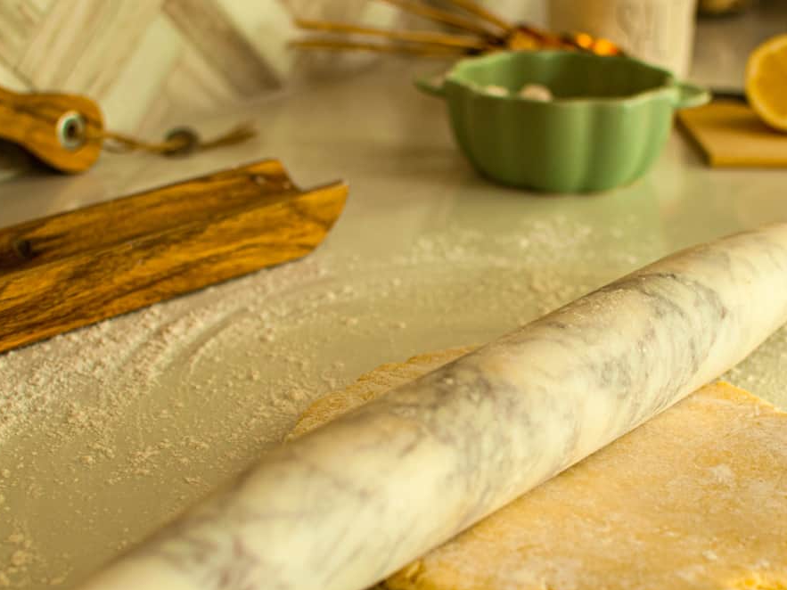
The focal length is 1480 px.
Question: What distance is the flour dusted dough at pixel (655, 529) from the camera at? [cm] A rough figure will do.
Answer: 51 centimeters.

Question: What is the real-world size of the green ceramic baking dish at pixel (562, 127) at its longest? [cm] A rough figure will do.
Answer: 14 centimeters.

Question: How far is the flour dusted dough at pixel (655, 529) located from the green ceramic baking dish at pixel (562, 127)? [cm] A rough figure will do.
Answer: 27 centimeters.

